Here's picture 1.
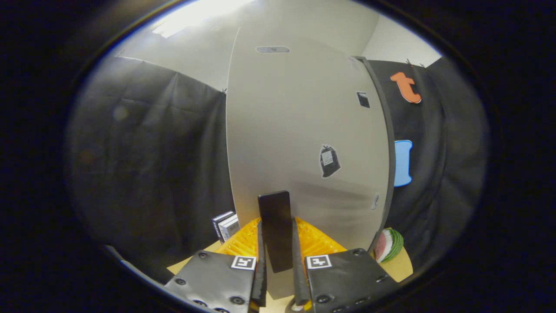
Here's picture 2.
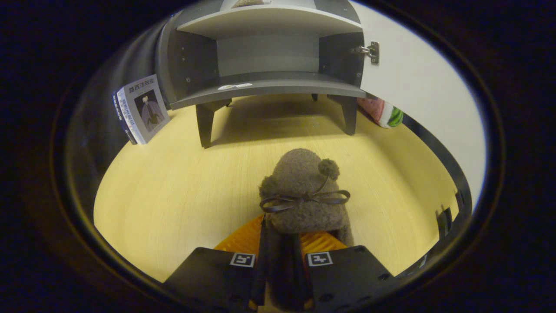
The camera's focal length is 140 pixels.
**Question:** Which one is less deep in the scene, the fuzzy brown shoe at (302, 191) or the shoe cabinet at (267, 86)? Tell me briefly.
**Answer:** The fuzzy brown shoe, it seems.

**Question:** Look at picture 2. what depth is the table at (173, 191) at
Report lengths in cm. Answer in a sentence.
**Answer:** I'd say 19.0 cm.

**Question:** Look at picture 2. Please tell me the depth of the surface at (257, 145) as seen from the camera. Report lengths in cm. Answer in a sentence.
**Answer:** The depth is 27.6 cm.

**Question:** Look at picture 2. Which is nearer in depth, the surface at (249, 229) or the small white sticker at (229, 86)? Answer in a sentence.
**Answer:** It's the surface at (249, 229).

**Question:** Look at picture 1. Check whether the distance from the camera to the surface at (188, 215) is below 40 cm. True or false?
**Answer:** false

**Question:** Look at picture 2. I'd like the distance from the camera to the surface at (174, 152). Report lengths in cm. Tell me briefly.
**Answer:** Looks like 26.1 cm.

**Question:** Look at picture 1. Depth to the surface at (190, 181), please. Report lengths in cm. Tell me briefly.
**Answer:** Close to 73.2 cm.

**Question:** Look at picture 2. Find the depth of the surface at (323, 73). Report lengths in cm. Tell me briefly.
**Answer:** Approximately 38.8 cm.

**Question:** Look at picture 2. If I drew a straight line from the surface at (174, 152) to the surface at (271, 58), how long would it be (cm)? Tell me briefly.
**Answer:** Approximately 45.4 cm.

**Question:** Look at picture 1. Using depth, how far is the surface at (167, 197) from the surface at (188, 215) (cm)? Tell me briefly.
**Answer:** Somewhere around 19.2 cm.

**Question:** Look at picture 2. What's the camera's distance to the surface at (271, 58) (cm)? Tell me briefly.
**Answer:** Somewhere near 36.8 cm.

